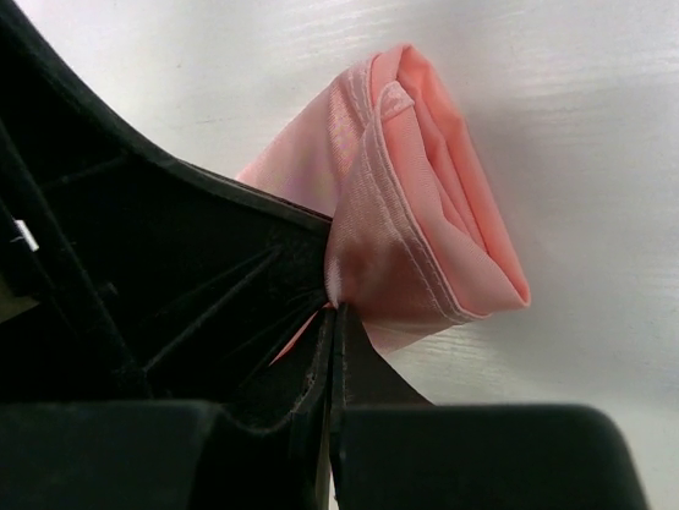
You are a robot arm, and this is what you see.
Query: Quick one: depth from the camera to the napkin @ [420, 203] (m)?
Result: 0.126 m
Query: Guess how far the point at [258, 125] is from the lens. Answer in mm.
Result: 192 mm
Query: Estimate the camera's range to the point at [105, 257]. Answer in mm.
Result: 89 mm
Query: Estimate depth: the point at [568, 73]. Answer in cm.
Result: 12.9 cm
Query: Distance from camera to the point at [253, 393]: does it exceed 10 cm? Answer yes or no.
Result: No
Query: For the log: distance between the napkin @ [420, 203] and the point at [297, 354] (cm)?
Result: 5.1 cm
